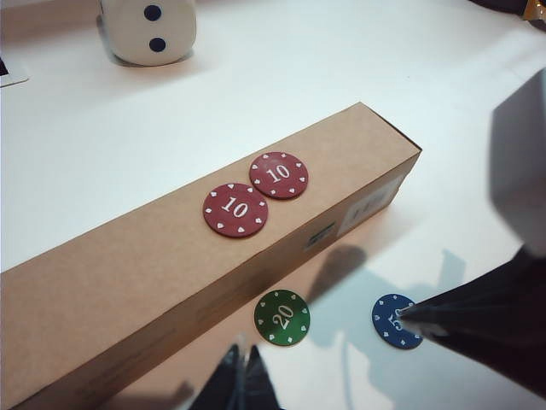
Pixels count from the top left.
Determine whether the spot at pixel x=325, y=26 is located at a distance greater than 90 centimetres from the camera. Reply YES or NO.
NO
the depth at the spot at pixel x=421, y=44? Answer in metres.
0.497 metres
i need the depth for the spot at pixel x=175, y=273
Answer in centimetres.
20.4 centimetres
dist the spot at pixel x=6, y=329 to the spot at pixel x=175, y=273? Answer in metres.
0.078 metres
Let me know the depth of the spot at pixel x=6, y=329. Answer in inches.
6.9 inches
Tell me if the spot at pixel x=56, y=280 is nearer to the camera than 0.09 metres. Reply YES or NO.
NO
